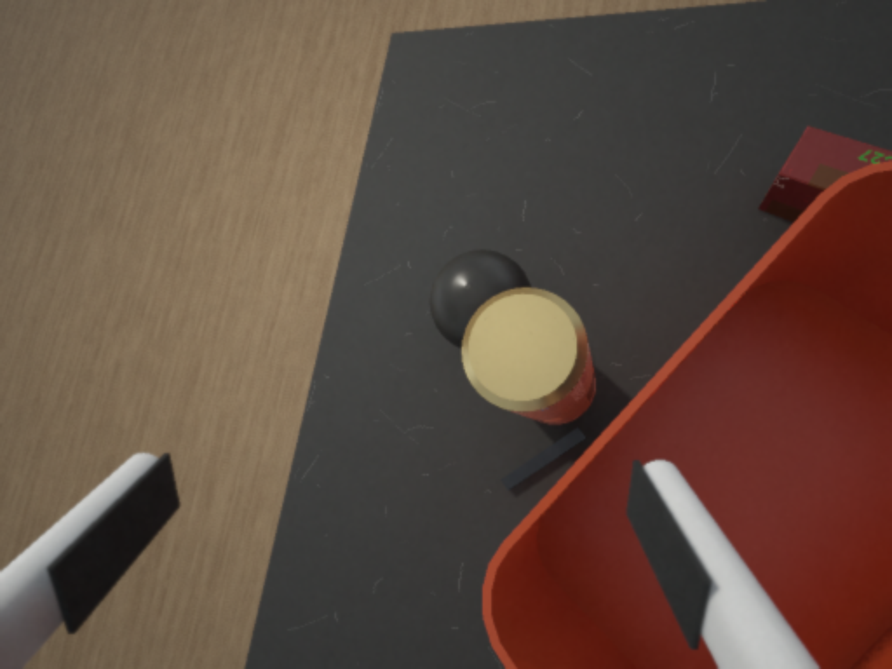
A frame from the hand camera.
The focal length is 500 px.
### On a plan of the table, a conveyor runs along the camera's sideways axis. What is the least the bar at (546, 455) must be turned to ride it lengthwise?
around 33°

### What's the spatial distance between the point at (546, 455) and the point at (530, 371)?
around 5.2 inches

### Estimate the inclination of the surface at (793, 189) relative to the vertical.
around 1°

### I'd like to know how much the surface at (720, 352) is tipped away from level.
around 0°

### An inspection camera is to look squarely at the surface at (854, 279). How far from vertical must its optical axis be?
around 90°

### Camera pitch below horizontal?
around 68°

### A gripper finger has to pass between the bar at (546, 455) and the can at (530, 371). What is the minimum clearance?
around 0.2 inches

